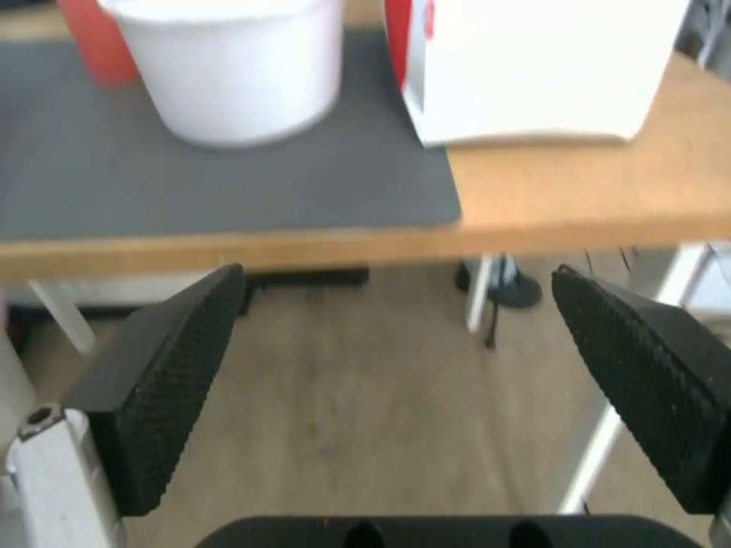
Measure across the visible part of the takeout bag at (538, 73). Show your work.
Real size ≈ 22.7 cm
Opposite edges: (395, 73), (663, 73)
Apparent size = 663 - 395 = 268 px
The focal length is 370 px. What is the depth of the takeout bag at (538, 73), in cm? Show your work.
Depth = focal length * real size / apparent size = 370 * 22.7 / 268 = 31.3 cm
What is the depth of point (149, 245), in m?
0.269
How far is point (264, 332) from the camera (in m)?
1.258
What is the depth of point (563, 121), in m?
0.328
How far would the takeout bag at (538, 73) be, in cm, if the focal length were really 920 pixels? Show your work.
Depth = focal length * real size / apparent size = 920 * 22.7 / 268 = 77.9 cm
